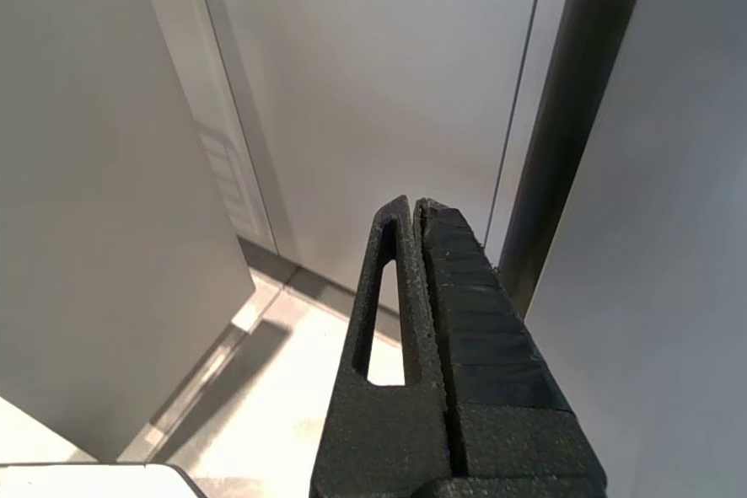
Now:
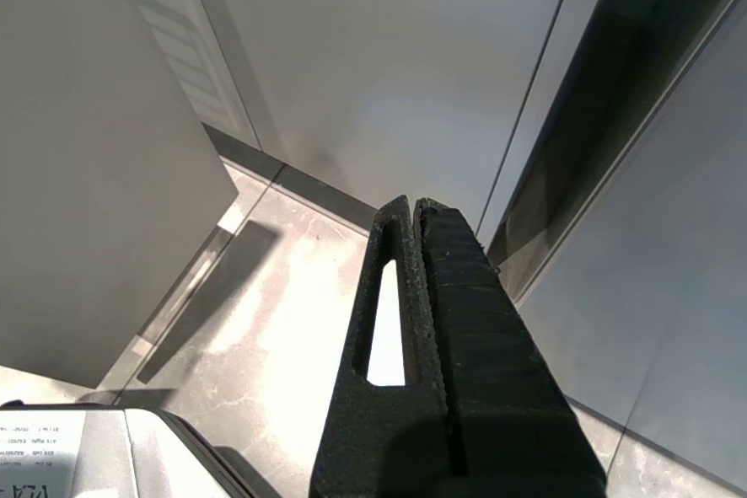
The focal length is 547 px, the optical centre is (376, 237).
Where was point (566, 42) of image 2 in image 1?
[521, 140]
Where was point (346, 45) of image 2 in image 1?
[355, 152]
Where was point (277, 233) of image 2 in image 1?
[287, 331]
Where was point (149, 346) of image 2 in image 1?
[161, 436]
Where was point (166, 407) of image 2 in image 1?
hidden
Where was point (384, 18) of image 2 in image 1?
[384, 129]
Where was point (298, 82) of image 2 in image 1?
[314, 186]
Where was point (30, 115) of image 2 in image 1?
[104, 197]
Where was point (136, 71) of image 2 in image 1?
[185, 172]
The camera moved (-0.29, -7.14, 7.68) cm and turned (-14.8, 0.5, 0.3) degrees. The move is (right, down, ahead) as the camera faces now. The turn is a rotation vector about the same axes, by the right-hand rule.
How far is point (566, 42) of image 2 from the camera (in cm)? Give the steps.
Match in image 1: (521, 140)
Lens distortion: small
Corrected for the turn = (521, 140) rotated by (14.8, -0.5, -0.3) degrees = (527, -17)
Shift in y = -17 - 42 = -59 px
Pixels from centre = -17 - 237 = -254 px
Depth = (focal length · move down - pixels from centre · move ahead) / shift = (547 · (-7.14) - (-254) · 7.68) / (-59) = (-3905.58 - (-1950.72)) / (-59) = -1954.86 / (-59) = 33.1 cm
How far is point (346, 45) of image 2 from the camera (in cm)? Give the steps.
Match in image 1: (355, 152)
Lens distortion: small
Corrected for the turn = (355, 152) rotated by (14.8, -0.5, -0.3) degrees = (347, -2)
Shift in y = -2 - 45 = -47 px
Pixels from centre = -2 - 237 = -239 px
Depth = (focal length · move down - pixels from centre · move ahead) / shift = (547 · (-7.14) - (-239) · 7.68) / (-47) = (-3905.58 - (-1835.52)) / (-47) = -2070.06 / (-47) = 44.0 cm
